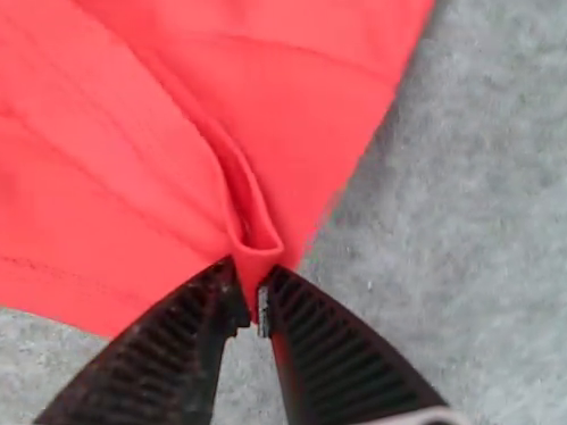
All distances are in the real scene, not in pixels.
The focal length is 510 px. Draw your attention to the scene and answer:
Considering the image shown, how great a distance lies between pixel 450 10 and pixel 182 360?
0.16 metres

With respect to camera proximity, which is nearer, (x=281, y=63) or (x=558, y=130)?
(x=281, y=63)

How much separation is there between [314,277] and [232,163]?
60 millimetres

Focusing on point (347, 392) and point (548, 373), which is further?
point (548, 373)

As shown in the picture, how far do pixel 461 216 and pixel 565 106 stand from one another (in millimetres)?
60

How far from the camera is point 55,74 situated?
0.509 ft

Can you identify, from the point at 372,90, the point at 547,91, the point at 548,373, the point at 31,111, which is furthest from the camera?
the point at 548,373

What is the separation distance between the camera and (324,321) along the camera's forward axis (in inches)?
4.24

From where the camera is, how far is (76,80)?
156 millimetres

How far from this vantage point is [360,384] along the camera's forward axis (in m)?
0.09

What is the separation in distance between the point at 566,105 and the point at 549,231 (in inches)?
2.07

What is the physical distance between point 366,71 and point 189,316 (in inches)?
4.29

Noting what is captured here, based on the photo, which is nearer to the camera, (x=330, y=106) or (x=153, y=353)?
(x=153, y=353)

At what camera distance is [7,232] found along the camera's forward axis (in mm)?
163

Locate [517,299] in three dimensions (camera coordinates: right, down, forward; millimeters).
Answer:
(101, 38, 224)

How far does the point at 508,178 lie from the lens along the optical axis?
0.21 metres

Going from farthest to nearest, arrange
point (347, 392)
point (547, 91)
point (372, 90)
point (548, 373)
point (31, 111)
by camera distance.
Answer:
point (548, 373) > point (547, 91) > point (372, 90) > point (31, 111) > point (347, 392)

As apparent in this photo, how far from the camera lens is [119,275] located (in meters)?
0.17

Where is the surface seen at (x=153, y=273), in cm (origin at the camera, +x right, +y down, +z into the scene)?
(-4.3, 2.0, 17.2)

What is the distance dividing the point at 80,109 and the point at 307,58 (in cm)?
7.5

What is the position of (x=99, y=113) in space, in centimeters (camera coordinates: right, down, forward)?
(-5.7, -3.1, 15.9)

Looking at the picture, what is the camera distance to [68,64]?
0.510ft

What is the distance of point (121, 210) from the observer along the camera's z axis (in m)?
0.17
